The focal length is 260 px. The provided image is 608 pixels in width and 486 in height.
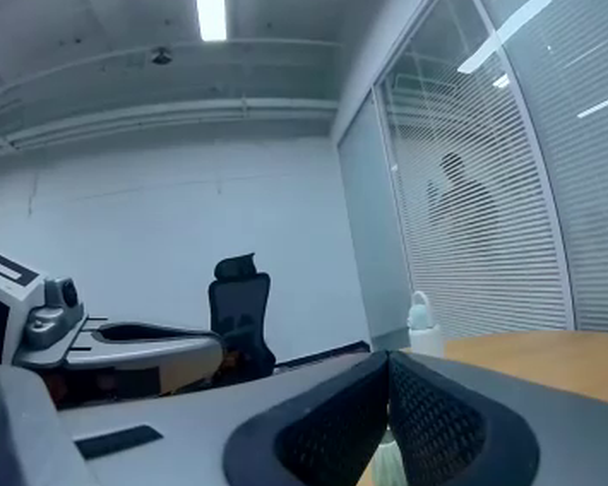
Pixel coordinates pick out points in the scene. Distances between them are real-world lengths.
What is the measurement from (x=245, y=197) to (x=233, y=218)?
0.831 feet

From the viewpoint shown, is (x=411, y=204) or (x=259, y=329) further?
(x=259, y=329)

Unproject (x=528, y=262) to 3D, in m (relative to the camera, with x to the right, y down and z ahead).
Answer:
(0.786, 0.084, 0.691)

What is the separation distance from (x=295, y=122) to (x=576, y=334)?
10.554 ft

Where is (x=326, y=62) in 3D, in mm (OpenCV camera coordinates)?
(137, -2073, 2640)

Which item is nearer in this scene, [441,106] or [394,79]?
[441,106]

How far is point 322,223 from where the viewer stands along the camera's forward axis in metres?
2.85

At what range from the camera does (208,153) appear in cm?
295.9

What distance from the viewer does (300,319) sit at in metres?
2.75

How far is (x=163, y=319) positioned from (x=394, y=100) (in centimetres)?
300.0

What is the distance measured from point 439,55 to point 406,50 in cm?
36.6

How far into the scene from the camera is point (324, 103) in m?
2.58

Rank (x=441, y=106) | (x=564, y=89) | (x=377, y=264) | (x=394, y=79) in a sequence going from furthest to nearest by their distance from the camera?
(x=377, y=264) > (x=394, y=79) > (x=441, y=106) > (x=564, y=89)

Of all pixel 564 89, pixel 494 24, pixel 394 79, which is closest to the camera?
pixel 564 89

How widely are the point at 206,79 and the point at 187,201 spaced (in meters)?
1.37

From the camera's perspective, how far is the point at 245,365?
5.311 ft

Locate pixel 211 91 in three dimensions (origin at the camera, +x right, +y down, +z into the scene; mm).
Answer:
(-1141, -1675, 2789)

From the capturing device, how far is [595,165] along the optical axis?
399mm

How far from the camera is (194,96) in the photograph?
279.5cm

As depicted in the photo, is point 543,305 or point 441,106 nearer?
point 543,305

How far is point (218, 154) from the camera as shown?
295.8cm

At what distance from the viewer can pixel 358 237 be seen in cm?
252.0

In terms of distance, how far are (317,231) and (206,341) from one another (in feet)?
8.80
